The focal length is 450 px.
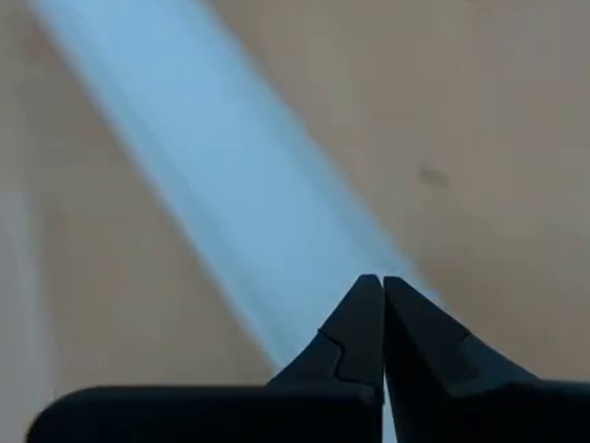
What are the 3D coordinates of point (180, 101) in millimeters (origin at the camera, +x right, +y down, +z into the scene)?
(-43, -46, 173)

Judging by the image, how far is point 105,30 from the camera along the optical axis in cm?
18.7

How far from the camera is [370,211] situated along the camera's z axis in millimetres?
149

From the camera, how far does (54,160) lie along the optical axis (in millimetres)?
181

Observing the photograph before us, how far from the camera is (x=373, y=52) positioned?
0.159 meters

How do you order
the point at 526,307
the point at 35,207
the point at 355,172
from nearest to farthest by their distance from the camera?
the point at 526,307 → the point at 355,172 → the point at 35,207

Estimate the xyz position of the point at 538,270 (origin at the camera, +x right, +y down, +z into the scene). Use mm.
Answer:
(76, 15, 133)

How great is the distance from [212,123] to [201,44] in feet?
0.109

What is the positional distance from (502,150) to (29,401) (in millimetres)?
185

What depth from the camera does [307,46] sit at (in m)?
0.165

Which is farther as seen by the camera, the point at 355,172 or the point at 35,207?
the point at 35,207

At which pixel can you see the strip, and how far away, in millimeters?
(233,219), 159 millimeters

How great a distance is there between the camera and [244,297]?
0.501 ft

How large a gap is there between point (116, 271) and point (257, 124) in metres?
0.074

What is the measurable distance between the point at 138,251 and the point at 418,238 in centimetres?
9.9

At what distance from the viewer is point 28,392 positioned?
0.166m

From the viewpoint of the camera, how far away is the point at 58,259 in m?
0.173
